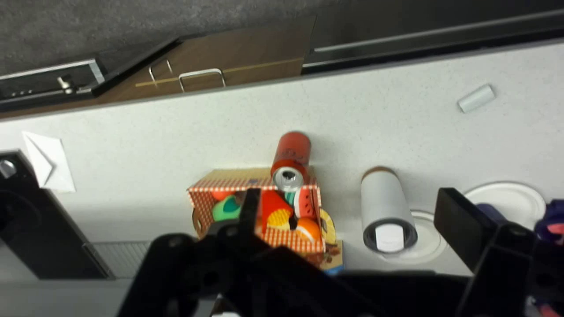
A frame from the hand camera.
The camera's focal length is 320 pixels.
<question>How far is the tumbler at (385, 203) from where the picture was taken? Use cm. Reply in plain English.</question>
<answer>From the viewpoint of this photo, the tumbler at (385, 203) is 56.1 centimeters away.</answer>
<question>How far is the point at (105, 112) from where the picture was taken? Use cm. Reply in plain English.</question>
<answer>From the viewpoint of this photo, the point at (105, 112) is 69.0 centimeters away.</answer>
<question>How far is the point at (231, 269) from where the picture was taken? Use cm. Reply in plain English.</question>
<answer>From the viewpoint of this photo, the point at (231, 269) is 11.3 centimeters away.</answer>
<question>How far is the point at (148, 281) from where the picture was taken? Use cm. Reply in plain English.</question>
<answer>From the viewpoint of this photo, the point at (148, 281) is 9.0 centimeters away.</answer>
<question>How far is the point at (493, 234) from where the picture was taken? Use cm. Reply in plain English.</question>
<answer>From the viewpoint of this photo, the point at (493, 234) is 11.5 centimeters away.</answer>
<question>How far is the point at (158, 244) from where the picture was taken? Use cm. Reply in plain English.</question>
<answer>From the viewpoint of this photo, the point at (158, 244) is 10.7 centimeters away.</answer>
